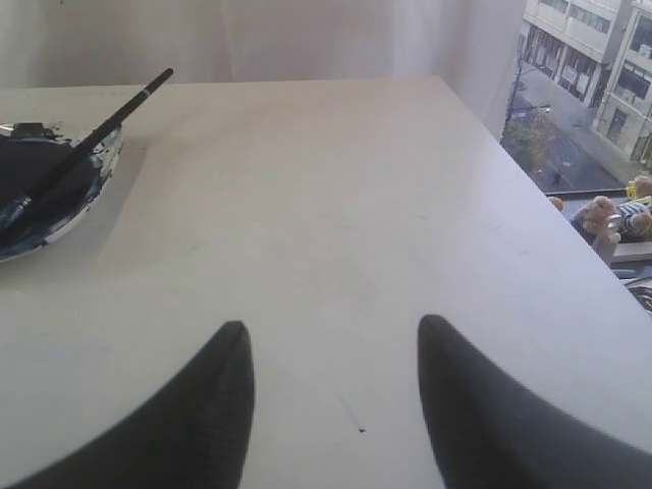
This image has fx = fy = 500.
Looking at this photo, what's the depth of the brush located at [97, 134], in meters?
Maybe 0.497 meters.
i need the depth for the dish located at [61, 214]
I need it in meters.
Roughly 0.403 meters from the viewpoint.
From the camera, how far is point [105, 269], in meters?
Estimated at 0.377 meters.
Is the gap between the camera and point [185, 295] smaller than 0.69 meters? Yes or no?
yes
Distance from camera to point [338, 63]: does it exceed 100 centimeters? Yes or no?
no
